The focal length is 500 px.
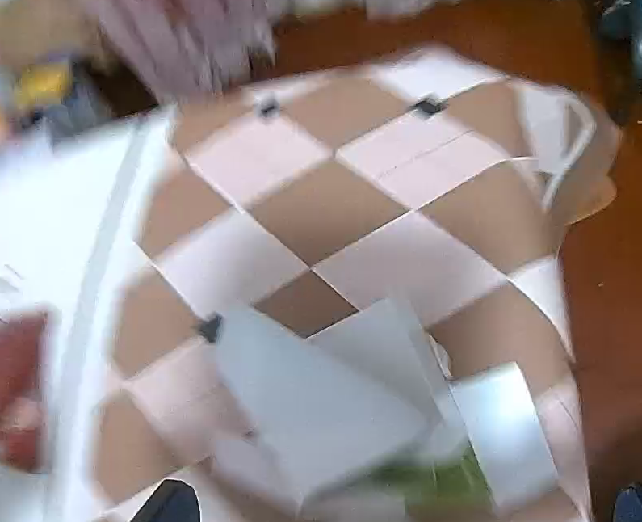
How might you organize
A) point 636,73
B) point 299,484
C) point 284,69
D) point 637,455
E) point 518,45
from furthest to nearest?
point 284,69, point 518,45, point 636,73, point 637,455, point 299,484

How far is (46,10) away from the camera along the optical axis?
2.521 feet

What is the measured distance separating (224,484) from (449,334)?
11.0 cm

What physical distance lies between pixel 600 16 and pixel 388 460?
0.956 m

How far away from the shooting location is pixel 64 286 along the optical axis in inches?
9.99

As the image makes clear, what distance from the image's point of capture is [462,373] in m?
0.179

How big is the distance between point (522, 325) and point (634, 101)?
66.0 centimetres

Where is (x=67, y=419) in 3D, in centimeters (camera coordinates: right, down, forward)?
(-13.2, 7.3, 22.1)

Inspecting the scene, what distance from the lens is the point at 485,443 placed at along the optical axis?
16.3 cm

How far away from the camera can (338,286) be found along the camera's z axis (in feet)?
0.680

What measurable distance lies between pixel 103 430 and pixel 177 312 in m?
0.067

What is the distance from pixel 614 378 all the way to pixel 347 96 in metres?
0.514

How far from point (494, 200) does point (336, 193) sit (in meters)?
0.070

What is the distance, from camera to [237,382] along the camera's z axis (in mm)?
172

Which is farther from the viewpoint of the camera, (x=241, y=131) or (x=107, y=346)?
(x=241, y=131)

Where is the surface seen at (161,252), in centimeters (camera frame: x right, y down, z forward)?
(-8.0, -0.6, 24.1)

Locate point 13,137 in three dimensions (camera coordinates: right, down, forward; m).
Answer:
(-0.635, -0.274, 0.861)

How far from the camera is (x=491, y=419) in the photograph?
0.167 m

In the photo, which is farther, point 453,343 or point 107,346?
point 107,346

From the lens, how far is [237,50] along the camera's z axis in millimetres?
861

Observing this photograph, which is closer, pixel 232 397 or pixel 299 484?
pixel 299 484

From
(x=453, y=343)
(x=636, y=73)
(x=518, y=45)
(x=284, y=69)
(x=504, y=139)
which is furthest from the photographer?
(x=284, y=69)

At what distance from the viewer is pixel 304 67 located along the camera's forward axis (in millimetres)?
890
